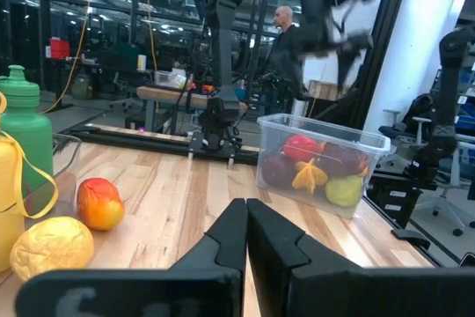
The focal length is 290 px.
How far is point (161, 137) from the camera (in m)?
0.874
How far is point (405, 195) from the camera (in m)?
0.790
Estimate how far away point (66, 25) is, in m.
4.181
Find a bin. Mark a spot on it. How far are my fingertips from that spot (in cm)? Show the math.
Where the fingertips would meet: pixel (249, 211), depth ≈ 11.0 cm
Bin: pixel (319, 155), depth ≈ 55.2 cm
Forward = object depth - fingertip depth = 55.2 - 11.0 = 44.2 cm
Right of the fingertips ≈ 17.8 cm
Down from the fingertips ≈ -3.1 cm
Straight-line distance = √(forward² + right² + down²) = √(44.2² + 17.8² + (-3.1)²) = 47.8 cm
